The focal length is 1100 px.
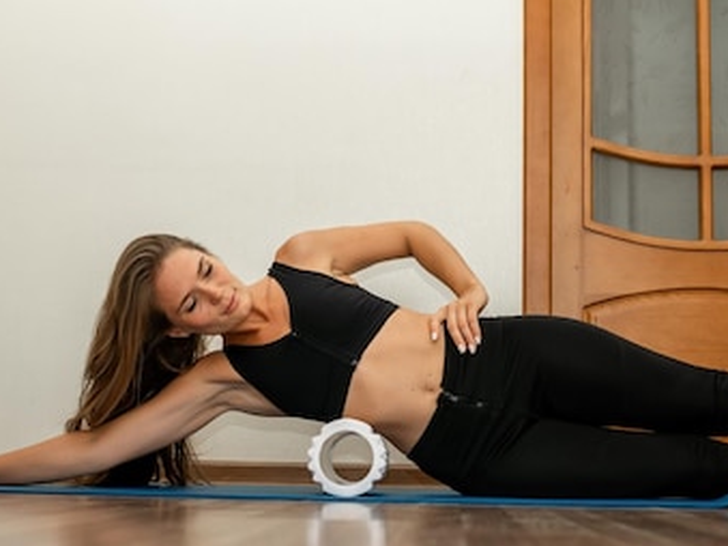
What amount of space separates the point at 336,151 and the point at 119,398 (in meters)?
1.27

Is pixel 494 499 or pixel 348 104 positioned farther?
pixel 348 104

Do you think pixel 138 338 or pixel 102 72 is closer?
pixel 138 338

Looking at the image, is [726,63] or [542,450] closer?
[542,450]

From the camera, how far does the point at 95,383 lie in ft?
6.95

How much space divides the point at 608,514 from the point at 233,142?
6.26 ft

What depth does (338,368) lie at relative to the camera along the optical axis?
6.83 ft

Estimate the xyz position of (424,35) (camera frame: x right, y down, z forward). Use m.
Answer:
(0.17, -0.68, 3.17)

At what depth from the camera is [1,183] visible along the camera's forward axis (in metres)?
3.19

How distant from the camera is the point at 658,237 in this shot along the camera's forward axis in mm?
3098

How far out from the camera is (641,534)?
1120 mm

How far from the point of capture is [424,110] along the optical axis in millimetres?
3142

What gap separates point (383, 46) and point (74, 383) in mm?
1295

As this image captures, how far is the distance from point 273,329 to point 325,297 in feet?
0.39

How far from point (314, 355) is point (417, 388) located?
21cm

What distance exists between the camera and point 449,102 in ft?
10.3

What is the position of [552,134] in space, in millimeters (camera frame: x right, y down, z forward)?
(540, -395, 3113)

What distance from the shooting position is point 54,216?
3.16 metres

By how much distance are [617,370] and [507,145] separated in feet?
3.99

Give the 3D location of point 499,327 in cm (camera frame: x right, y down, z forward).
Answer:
(26, 11, 210)

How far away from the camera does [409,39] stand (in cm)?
318
